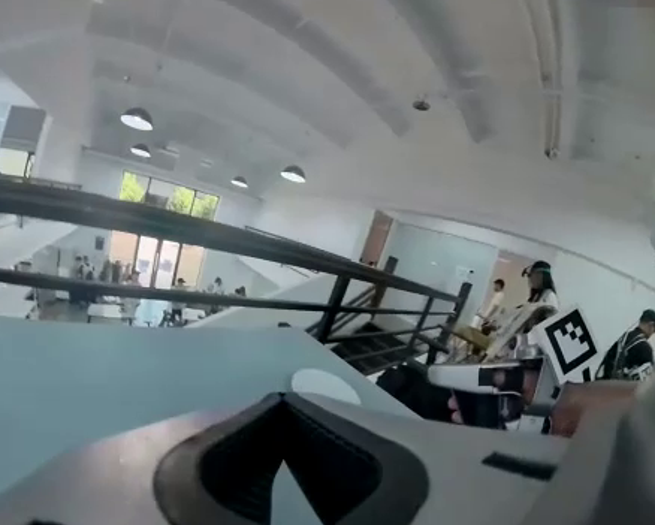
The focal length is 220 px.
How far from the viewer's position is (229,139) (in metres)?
5.732

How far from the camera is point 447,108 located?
3169 mm

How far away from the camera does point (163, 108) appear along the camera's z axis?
415.4 cm

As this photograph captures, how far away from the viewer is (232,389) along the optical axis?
1.133 feet

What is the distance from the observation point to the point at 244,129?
5.132 m

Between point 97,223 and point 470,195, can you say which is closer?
point 97,223

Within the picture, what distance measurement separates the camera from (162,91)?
3551 mm

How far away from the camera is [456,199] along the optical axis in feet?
12.250

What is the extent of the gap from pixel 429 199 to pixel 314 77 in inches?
115.15

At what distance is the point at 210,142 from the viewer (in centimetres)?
570.6

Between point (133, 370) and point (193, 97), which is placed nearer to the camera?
point (133, 370)

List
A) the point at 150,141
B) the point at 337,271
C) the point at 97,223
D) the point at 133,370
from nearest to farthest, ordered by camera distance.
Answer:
the point at 133,370 → the point at 97,223 → the point at 337,271 → the point at 150,141

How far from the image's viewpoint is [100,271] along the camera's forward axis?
497.4cm

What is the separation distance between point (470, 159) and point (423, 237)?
245.9cm

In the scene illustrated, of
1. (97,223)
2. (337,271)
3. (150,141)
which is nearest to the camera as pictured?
(97,223)

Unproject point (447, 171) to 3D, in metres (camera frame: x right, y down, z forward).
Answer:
(2.239, -1.672, 3.939)

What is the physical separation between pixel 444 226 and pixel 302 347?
5.530m

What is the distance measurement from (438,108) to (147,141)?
691.8 cm

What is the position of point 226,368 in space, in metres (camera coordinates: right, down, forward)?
(-0.200, 0.217, 0.396)

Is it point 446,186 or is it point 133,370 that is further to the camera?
point 446,186

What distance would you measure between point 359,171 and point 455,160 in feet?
6.966

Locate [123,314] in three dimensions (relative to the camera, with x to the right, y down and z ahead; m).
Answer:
(-5.465, 1.361, 4.455)

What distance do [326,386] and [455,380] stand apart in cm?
32.0
